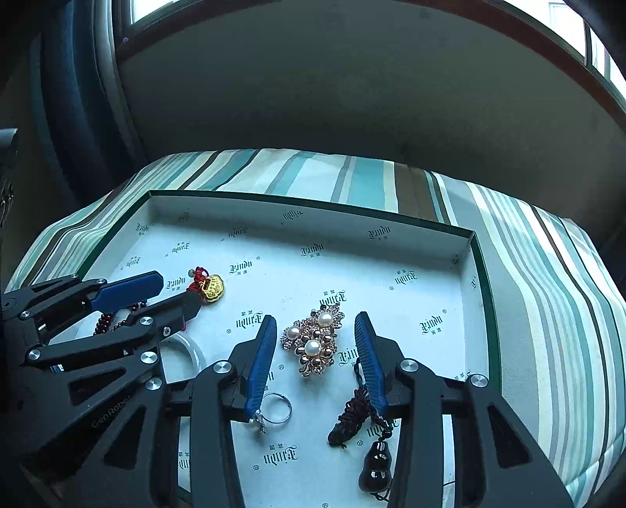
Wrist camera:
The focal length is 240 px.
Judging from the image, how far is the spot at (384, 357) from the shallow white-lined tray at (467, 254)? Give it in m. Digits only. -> 0.136
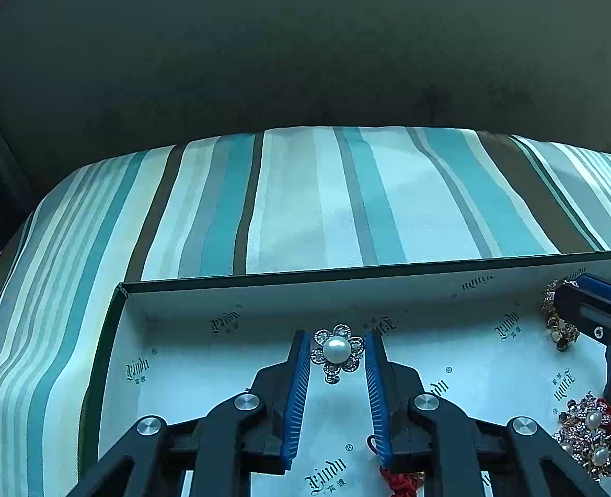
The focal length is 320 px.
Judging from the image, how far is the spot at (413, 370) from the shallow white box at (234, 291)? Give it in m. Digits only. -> 0.086
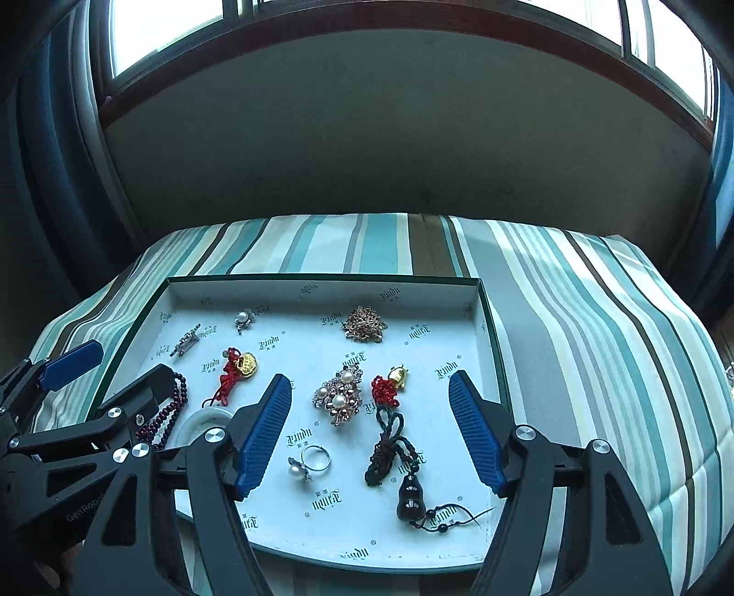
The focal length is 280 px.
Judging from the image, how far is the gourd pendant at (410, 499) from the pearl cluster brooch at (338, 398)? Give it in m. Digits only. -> 0.081
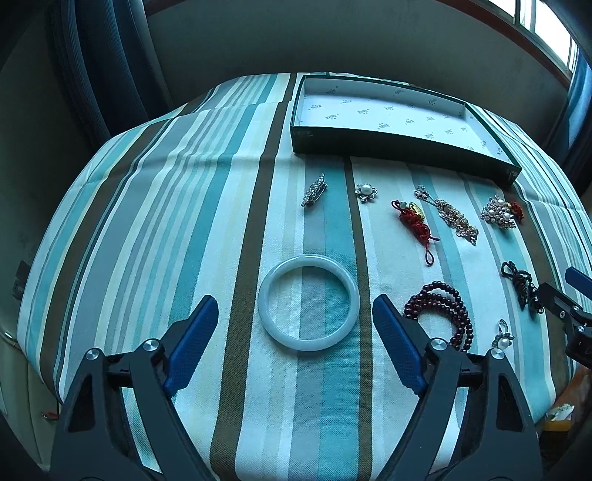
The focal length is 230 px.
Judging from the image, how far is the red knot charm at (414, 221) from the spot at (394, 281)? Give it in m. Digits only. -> 0.061
